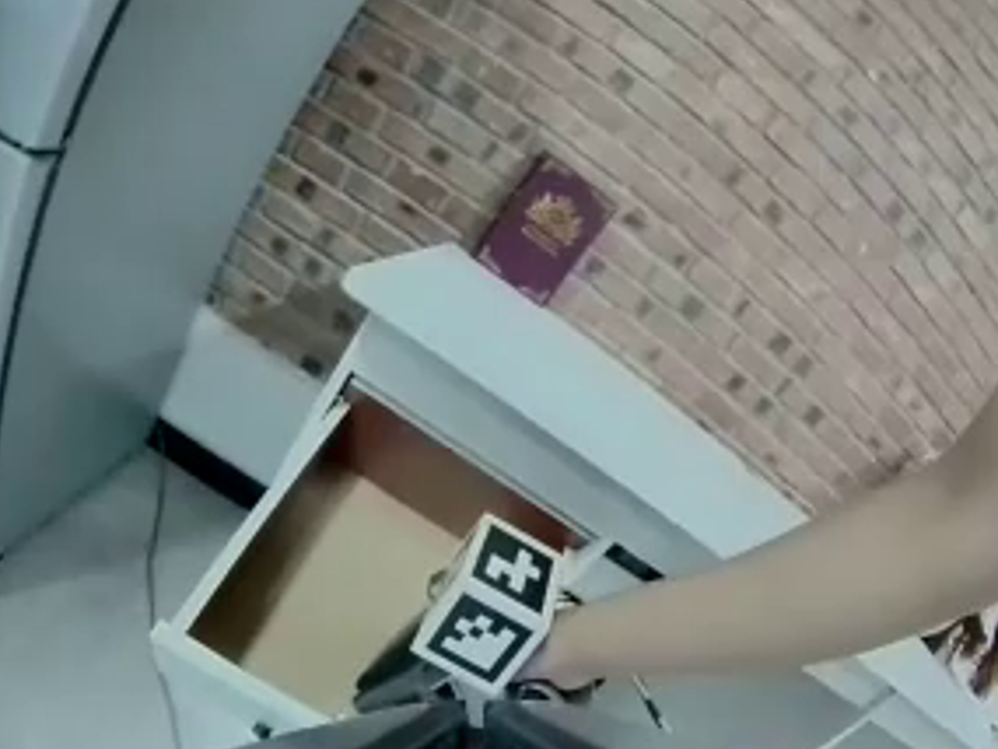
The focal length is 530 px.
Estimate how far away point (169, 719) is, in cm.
72.0
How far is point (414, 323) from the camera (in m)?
0.41
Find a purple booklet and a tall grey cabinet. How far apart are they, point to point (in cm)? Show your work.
Purple booklet: pixel (541, 222), depth ≈ 83.8 cm
Tall grey cabinet: pixel (106, 5), depth ≈ 31.3 cm
Gap across the image ≈ 42.6 cm
Depth gap = 83.8 - 31.3 = 52.5 cm
Total distance = sqrt(gap across the image^2 + depth gap^2) = sqrt(42.6^2 + 52.5^2) = 67.6 cm
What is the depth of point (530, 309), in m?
0.82
